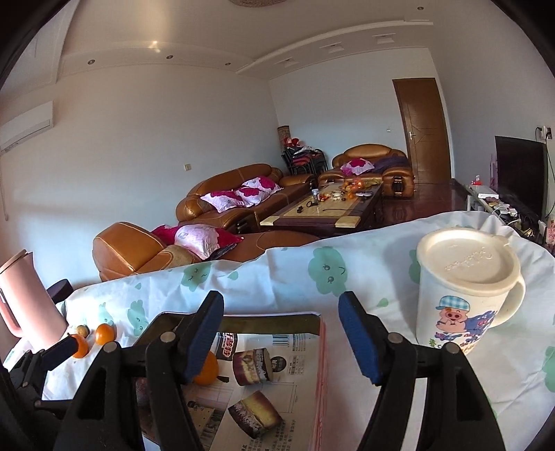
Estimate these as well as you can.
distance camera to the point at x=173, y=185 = 2453mm
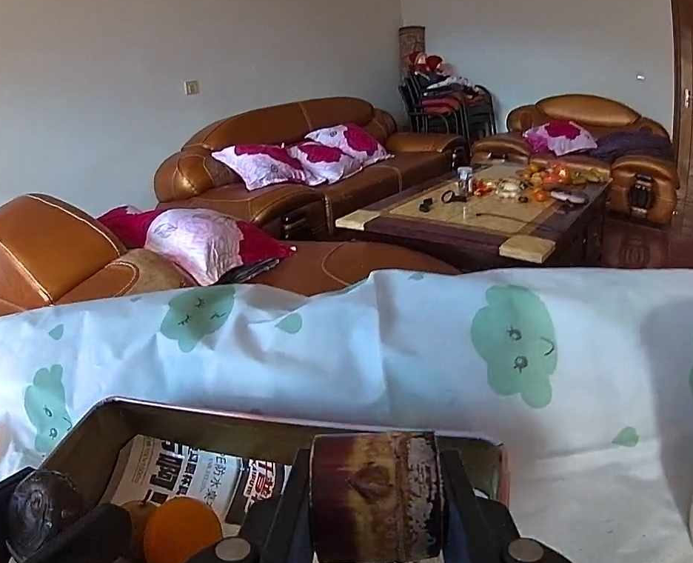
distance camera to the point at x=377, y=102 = 4002mm
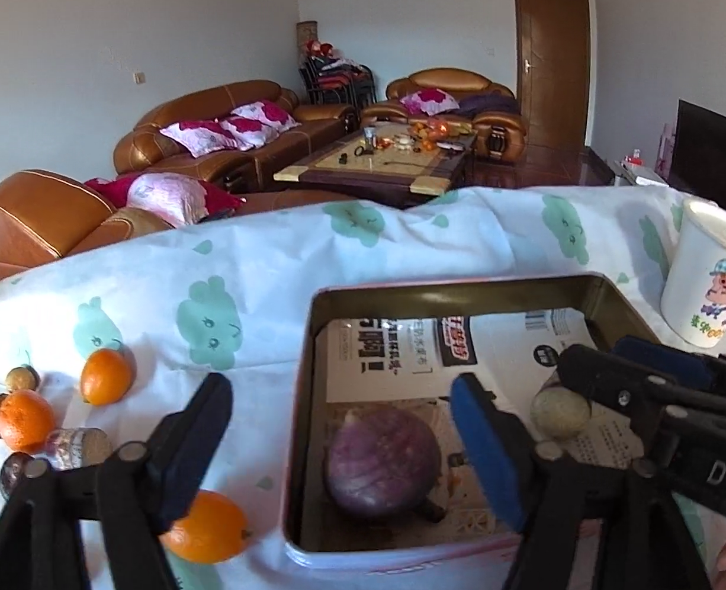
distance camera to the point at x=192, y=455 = 76mm
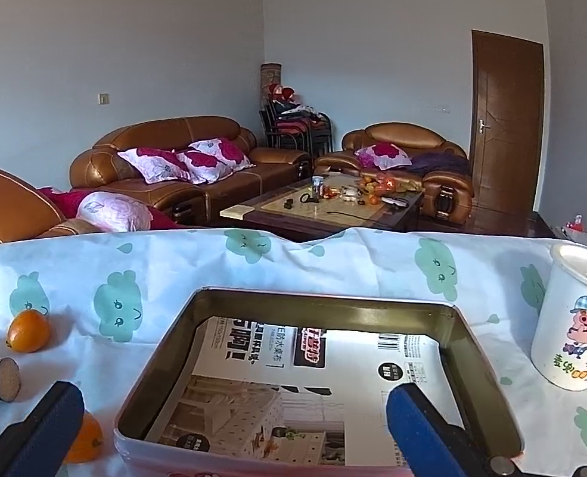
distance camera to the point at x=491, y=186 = 3868mm
